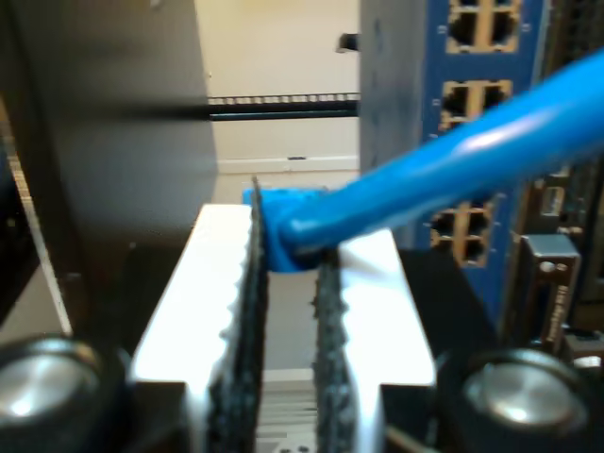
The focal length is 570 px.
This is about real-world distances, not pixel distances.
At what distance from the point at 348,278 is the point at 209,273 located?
0.068 ft

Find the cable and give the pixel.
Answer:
(444,166)

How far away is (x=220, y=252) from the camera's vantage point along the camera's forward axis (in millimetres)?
92

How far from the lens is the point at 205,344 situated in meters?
0.07

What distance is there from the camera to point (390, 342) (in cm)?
7.2

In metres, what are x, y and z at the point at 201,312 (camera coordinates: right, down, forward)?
(-0.014, 0.012, 0.077)

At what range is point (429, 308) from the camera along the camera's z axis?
8.1 cm

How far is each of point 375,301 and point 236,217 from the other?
0.04 meters

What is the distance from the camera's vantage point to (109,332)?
7.4cm

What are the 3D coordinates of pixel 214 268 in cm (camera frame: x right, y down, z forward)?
(-1.4, 0.7, 8.8)

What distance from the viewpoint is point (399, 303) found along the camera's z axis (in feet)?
0.26

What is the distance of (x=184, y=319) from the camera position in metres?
0.08

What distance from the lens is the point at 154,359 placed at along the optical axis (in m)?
0.07
